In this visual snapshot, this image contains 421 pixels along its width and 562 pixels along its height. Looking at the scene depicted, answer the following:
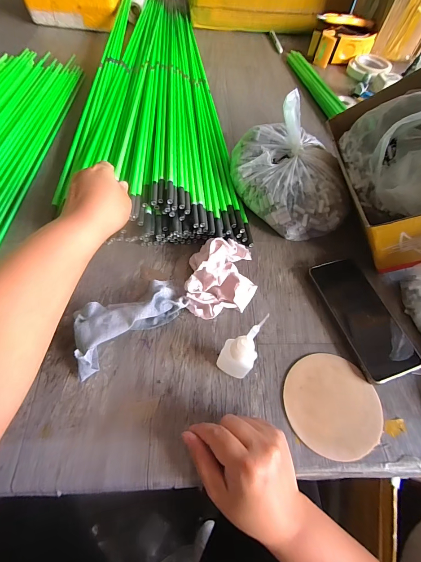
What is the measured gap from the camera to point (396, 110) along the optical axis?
1.159 ft

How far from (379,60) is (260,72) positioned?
1.010 ft

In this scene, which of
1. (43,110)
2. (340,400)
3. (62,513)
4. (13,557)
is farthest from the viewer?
(43,110)

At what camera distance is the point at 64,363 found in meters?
0.311

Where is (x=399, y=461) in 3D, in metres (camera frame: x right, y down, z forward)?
(0.191, 0.183, 0.279)

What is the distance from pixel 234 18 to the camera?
2.494 feet

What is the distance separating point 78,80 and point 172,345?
0.633m

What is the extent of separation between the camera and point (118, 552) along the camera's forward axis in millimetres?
803

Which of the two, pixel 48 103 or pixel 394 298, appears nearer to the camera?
pixel 394 298

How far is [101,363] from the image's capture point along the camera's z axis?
0.312 metres

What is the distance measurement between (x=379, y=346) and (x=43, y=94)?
81.5cm

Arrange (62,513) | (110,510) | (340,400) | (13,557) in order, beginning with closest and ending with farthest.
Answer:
(340,400)
(13,557)
(62,513)
(110,510)

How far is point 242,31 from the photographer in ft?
2.587

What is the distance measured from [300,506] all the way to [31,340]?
10.50 inches

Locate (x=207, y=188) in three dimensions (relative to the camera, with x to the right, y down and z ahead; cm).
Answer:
(-0.5, -14.2, 42.5)

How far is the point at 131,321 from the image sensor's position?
30.6 cm

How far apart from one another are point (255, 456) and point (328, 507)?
74.5cm

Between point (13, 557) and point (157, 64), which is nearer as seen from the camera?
point (13, 557)

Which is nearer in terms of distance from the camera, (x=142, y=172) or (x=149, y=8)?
(x=142, y=172)

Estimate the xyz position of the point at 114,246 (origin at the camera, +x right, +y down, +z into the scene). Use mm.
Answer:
(-138, -49, 396)

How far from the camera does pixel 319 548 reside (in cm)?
22.9

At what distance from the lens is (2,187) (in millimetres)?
432

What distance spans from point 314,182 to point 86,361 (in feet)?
1.212
